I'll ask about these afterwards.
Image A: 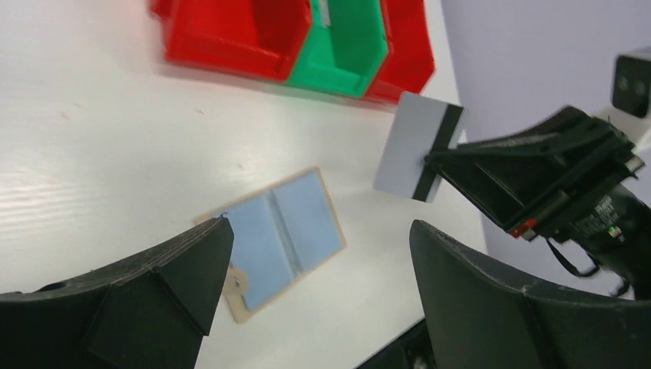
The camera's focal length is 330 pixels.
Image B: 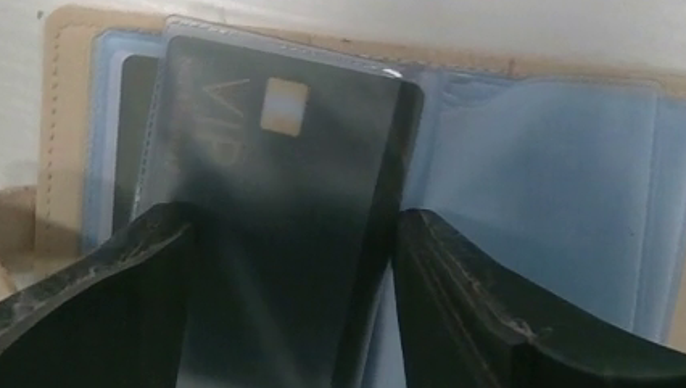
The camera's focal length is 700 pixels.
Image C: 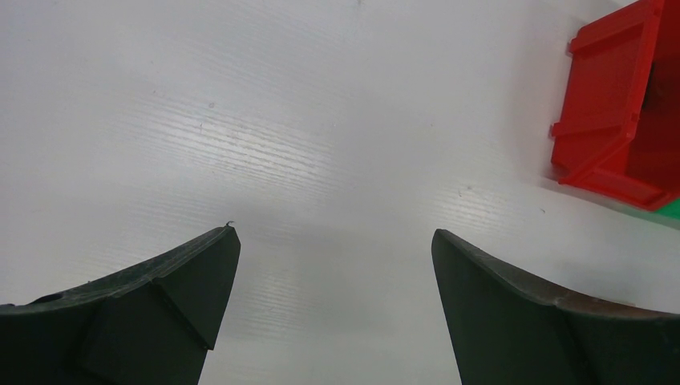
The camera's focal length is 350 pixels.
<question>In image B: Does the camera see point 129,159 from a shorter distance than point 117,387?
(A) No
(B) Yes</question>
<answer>(A) No</answer>
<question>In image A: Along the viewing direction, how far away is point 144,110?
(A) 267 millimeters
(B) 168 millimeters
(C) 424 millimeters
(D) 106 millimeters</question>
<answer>(A) 267 millimeters</answer>
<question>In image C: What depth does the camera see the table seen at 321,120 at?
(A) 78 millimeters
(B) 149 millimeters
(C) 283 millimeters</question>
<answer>(C) 283 millimeters</answer>
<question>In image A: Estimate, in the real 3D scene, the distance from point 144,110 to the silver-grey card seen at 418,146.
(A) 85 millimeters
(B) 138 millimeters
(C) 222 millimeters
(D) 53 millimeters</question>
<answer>(C) 222 millimeters</answer>
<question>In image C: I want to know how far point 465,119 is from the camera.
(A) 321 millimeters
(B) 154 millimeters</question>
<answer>(A) 321 millimeters</answer>
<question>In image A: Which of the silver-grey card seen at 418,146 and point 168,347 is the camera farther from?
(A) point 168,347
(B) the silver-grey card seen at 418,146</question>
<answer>(B) the silver-grey card seen at 418,146</answer>
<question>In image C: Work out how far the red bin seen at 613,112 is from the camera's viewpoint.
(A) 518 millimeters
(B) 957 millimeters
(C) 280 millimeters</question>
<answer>(C) 280 millimeters</answer>
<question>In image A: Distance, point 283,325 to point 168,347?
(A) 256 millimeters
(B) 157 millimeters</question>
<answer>(A) 256 millimeters</answer>
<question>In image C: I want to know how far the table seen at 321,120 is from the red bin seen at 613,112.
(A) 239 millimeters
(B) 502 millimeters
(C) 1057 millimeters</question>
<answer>(A) 239 millimeters</answer>
